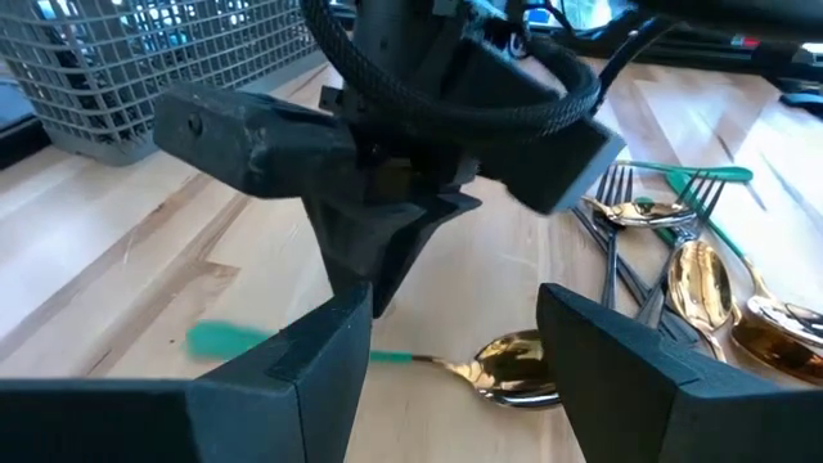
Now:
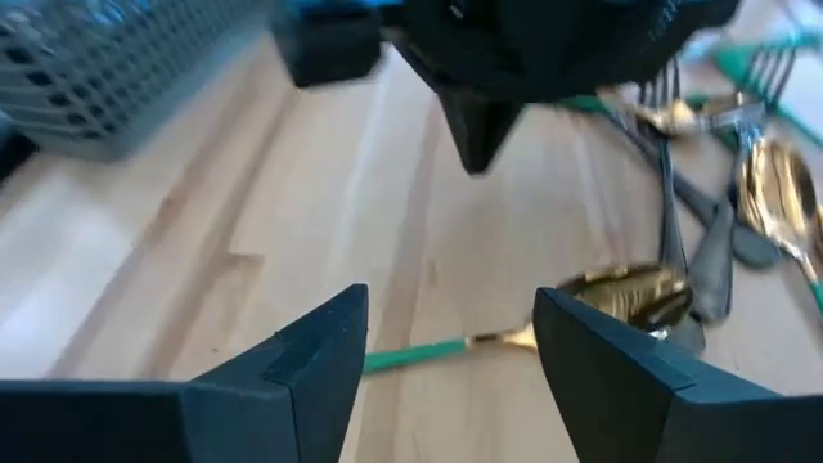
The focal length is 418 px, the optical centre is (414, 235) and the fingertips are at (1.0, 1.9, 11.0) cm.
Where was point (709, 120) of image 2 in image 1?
[651, 218]
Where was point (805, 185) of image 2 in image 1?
[723, 280]
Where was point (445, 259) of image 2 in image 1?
[406, 293]
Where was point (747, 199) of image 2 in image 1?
[674, 286]
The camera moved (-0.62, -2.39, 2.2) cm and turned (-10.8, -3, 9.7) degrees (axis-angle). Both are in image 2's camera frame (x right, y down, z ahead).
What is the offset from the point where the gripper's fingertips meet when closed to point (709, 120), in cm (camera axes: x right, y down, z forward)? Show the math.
Same point in image 1: (651, 218)
Lens distortion: small
Without the rotation = (651, 218) rotated by (10.8, 3, -9.7) degrees = (676, 91)
Disparity in x = 676 − 709 = -33 px
Pixels from centre = 676 − 414 = 262 px
Depth = (focal length × move right − pixels from centre × move ahead) / disparity = (418 × (-0.62) − 262 × 2.2) / (-33) = (-259.16 − 576.4) / (-33) = -835.56 / (-33) = 25.3 cm
Right of the camera ≈ 18.1 cm
Down from the camera ≈ -7.1 cm
From the fingertips = (right, down, depth) − fingertips = (18.1, -7.1, 25.3) − (1.0, 1.9, 11.0) = (17.1, -9.0, 14.3) cm
Is that point where the fingertips would close? no
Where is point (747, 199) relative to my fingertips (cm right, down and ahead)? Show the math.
Same point in image 1: (674, 286)
Lens distortion: small
Without the rotation = (674, 286) rotated by (10.8, 3, -9.7) degrees = (705, 159)
Disparity in x = 705 − 747 = -42 px
Pixels from centre = 705 − 414 = 291 px
Depth = (focal length × move right − pixels from centre × move ahead) / disparity = (418 × (-0.62) − 291 × 2.2) / (-42) = (-259.16 − 640.2) / (-42) = -899.36 / (-42) = 21.4 cm
Right of the camera ≈ 17.3 cm
Down from the camera ≈ -1.8 cm
From the fingertips = (right, down, depth) − fingertips = (17.3, -1.8, 21.4) − (1.0, 1.9, 11.0) = (16.3, -3.7, 10.4) cm
Is that point where the fingertips would close? no
